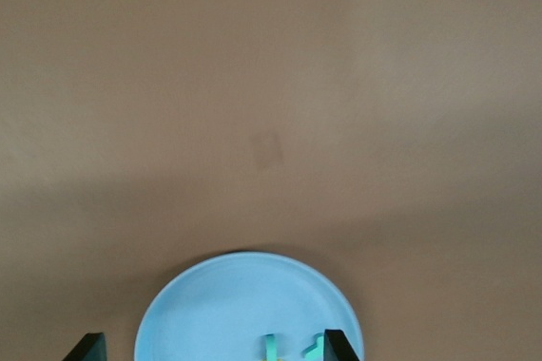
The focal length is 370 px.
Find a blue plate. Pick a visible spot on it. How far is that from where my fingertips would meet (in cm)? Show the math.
Where the fingertips would meet: at (217, 339), depth ≈ 16.4 cm
Blue plate: at (206, 324), depth ≈ 32.7 cm
Forward = object depth - fingertip depth = 32.7 - 16.4 = 16.3 cm
Right of the fingertips ≈ -2.0 cm
Down from the fingertips ≈ 4.8 cm
Straight-line distance = √(forward² + right² + down²) = √(16.3² + (-2.0)² + 4.8²) = 17.1 cm
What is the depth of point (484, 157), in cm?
31.3
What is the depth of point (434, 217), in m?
0.321
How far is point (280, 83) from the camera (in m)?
0.298
